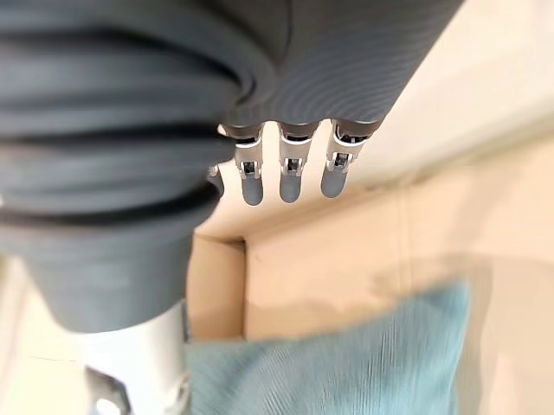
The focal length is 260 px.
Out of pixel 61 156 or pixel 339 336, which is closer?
pixel 61 156

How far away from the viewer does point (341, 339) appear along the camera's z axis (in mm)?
180

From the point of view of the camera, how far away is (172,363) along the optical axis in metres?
0.063

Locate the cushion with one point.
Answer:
(346, 358)

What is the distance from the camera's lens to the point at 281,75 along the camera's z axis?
0.062 metres

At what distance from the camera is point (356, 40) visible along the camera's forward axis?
2.09 inches

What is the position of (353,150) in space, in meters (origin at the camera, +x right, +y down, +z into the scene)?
(0.046, -0.038, 0.145)

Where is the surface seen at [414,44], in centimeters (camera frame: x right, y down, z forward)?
(3.0, -3.6, 5.4)

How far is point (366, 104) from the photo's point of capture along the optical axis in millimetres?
76

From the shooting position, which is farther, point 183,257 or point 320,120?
point 320,120

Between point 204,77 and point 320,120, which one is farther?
point 320,120

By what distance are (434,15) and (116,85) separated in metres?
0.061

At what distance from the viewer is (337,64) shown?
0.061m

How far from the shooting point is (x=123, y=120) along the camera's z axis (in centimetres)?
4.3

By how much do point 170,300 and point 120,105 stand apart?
0.042m

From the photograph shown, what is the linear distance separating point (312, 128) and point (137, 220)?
0.120 metres

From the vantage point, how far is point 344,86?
6.9 centimetres
